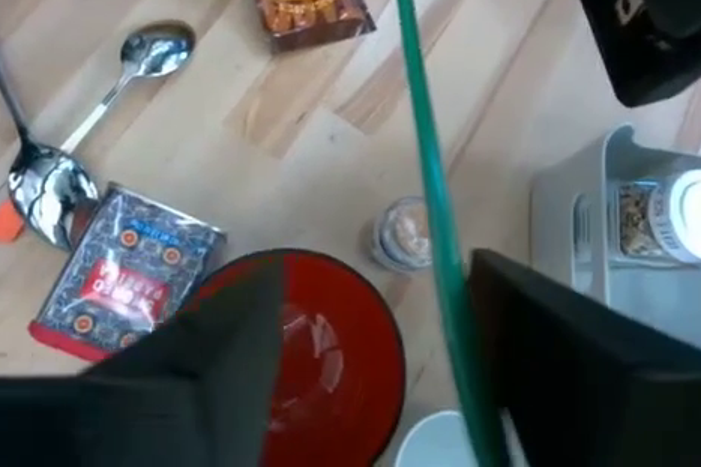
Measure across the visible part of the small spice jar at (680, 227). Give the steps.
Real size ≈ 4.3 cm
Edges: (678, 174), (682, 262)
Apparent size = √((682 − 678)² + (262 − 174)²) = 88 px
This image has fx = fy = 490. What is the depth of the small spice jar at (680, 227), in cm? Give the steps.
Distance = focal length × real size ÷ apparent size = 490 × 4.3 ÷ 88 = 23.9 cm
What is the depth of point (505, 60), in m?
0.361
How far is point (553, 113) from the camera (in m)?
0.360
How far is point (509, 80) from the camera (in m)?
0.358
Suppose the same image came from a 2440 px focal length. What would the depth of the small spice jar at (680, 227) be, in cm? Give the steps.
Distance = focal length × real size ÷ apparent size = 2440 × 4.3 ÷ 88 = 119.2 cm
